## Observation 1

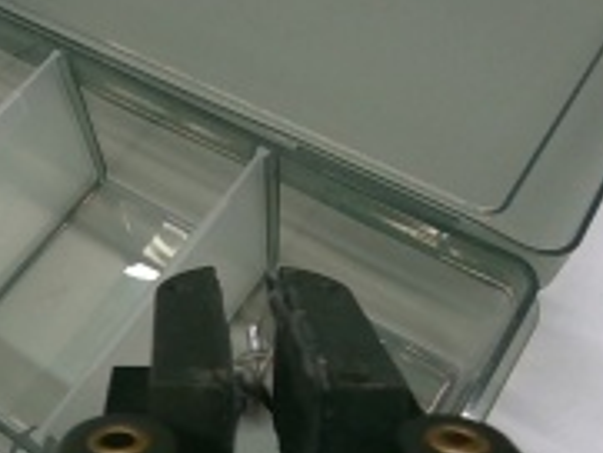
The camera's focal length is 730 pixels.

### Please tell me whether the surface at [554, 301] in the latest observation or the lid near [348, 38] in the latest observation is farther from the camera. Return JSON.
{"result": "lid near [348, 38] in the latest observation"}

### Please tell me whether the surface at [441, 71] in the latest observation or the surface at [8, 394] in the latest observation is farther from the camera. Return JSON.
{"result": "surface at [441, 71] in the latest observation"}

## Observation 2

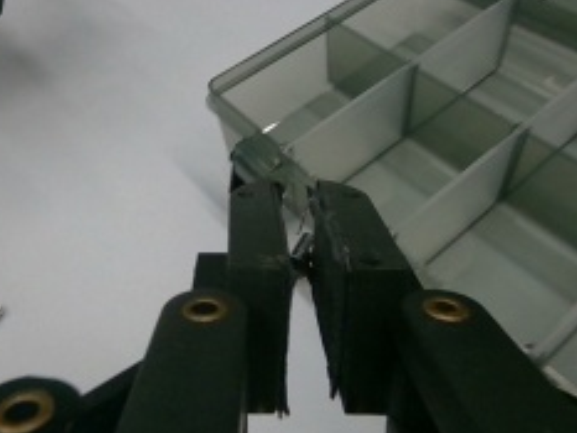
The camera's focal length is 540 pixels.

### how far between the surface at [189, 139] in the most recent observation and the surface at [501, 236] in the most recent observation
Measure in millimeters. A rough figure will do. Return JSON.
{"result_mm": 141}

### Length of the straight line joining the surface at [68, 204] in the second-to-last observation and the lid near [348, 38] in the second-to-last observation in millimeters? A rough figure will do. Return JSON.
{"result_mm": 85}

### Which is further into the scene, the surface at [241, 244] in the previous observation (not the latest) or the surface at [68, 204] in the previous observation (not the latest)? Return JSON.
{"result": "surface at [68, 204] in the previous observation (not the latest)"}

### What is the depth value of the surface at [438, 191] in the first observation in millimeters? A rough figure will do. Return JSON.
{"result_mm": 168}

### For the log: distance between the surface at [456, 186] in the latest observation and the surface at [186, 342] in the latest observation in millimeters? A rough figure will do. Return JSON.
{"result_mm": 130}

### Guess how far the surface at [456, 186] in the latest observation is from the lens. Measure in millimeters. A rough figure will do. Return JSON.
{"result_mm": 174}

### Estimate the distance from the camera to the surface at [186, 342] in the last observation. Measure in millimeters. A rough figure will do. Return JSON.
{"result_mm": 64}

